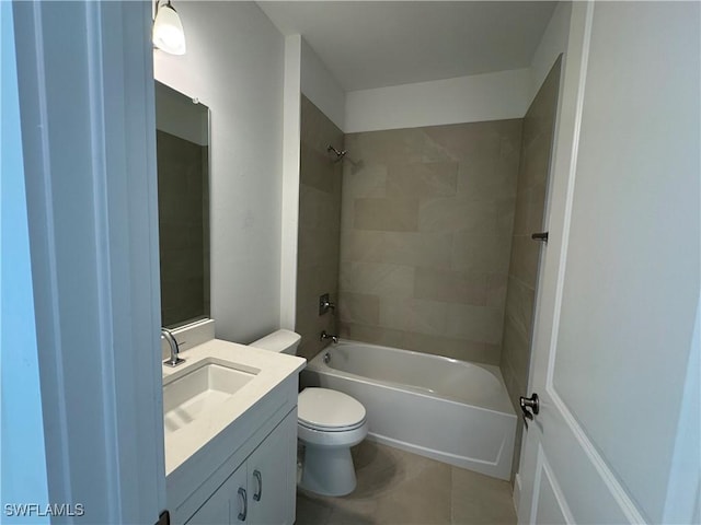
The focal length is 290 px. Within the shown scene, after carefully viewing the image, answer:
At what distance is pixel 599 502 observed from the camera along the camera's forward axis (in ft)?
1.83

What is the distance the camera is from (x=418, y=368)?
2.49 meters

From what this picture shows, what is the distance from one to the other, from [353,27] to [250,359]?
1928 mm

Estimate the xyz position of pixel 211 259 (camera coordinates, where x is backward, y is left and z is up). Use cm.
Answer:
(-143, 69, 1)

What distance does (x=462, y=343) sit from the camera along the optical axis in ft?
7.82

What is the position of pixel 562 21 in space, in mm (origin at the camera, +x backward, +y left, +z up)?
(-1405, -1038, 1183)

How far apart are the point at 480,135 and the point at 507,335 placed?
152 cm

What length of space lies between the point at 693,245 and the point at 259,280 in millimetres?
1733

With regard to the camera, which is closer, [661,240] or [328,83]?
[661,240]

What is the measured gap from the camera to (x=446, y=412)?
5.97 feet

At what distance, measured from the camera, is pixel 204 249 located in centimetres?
140

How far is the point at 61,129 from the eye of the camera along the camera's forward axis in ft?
0.97

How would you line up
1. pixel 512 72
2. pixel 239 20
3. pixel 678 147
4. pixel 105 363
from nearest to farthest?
1. pixel 105 363
2. pixel 678 147
3. pixel 239 20
4. pixel 512 72

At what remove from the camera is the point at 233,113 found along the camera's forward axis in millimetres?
1490

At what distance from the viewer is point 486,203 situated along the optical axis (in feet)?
7.34

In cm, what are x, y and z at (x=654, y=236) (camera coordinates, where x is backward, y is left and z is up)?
(-47, -49, 4)

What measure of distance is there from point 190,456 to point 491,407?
1.70 metres

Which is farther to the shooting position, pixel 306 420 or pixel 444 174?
pixel 444 174

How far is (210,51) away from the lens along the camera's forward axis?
133 centimetres

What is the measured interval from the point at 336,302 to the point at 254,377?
161cm

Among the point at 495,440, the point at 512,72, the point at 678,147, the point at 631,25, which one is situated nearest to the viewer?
the point at 678,147

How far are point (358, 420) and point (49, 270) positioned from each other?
1.56m

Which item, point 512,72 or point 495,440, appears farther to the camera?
point 512,72
